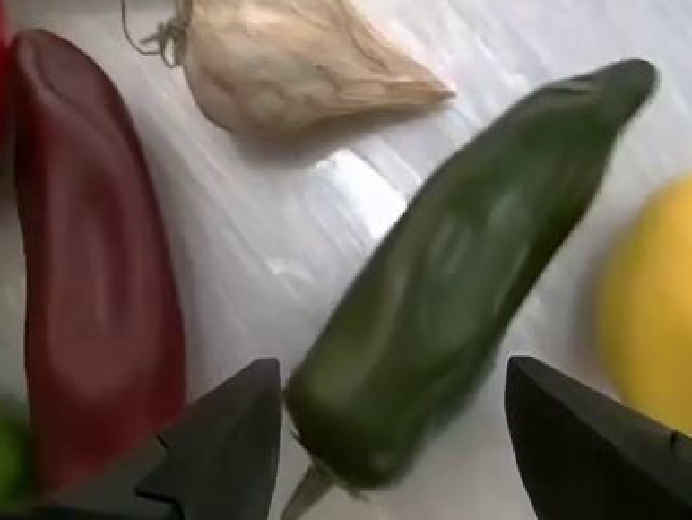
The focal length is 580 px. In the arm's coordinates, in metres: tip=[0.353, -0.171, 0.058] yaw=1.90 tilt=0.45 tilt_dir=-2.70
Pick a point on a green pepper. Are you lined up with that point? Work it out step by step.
Green pepper: at (388, 379)
Going straight down, the gripper lands at: (392, 377)
Offset right in the picture ≈ -0.001 m
Offset up in the picture ≈ -0.001 m
Picture right, in the arm's axes = (cos(yaw), sin(yaw)) = (cos(1.90), sin(1.90)) = (-0.323, 0.946)
Picture up, in the arm's axes = (-sin(yaw), cos(yaw)) = (-0.946, -0.323)
Move = offset right * picture right + offset up * picture up = -0.001 * (-0.323, 0.946) + (-0.001) * (-0.946, -0.323) = (0.001, -0.001) m
Goal = tip + move = (0.353, -0.171) + (0.001, -0.001) = (0.354, -0.172) m
Length of the move = sqrt(0.001^2 + (-0.001)^2) = 0.001 m
Lined up (within 0.02 m)? 0.001 < 0.02, so yes
